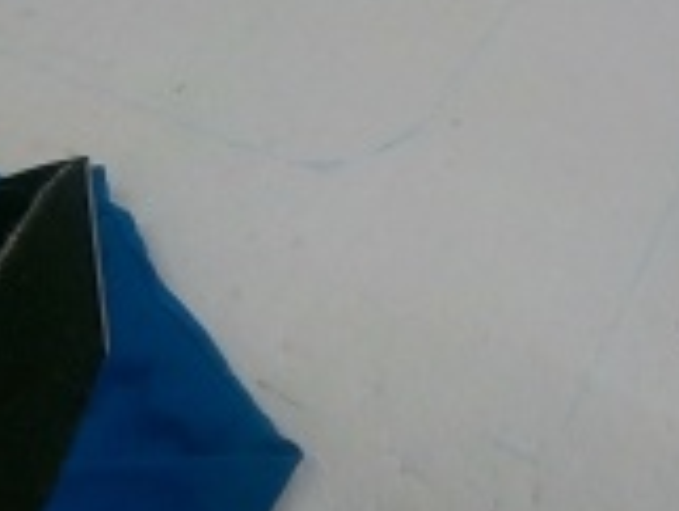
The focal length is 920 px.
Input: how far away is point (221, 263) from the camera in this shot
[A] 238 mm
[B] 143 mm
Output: A
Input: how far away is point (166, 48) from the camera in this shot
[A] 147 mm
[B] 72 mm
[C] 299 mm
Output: C
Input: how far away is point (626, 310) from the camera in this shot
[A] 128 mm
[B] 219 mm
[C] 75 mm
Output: B
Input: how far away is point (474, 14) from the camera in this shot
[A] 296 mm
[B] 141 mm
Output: A
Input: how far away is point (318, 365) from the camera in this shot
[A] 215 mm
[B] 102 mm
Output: A
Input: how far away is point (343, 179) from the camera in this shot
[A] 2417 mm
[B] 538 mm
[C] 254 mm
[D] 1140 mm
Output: C
